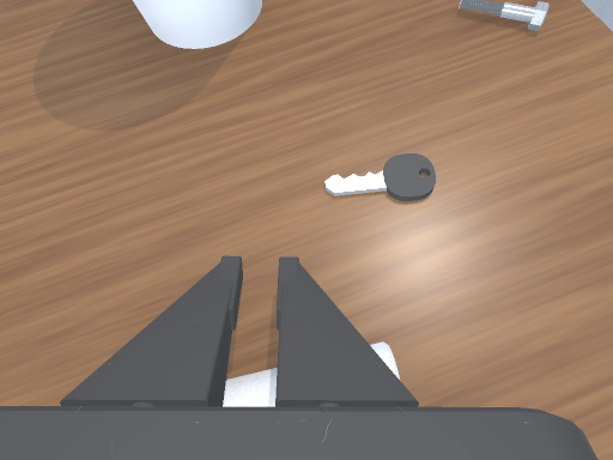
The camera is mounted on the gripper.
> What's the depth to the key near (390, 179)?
15.6 cm.
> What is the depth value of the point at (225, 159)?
17.0 cm.
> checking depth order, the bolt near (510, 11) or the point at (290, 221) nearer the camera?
The point at (290, 221).
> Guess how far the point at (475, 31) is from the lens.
18.9 cm.
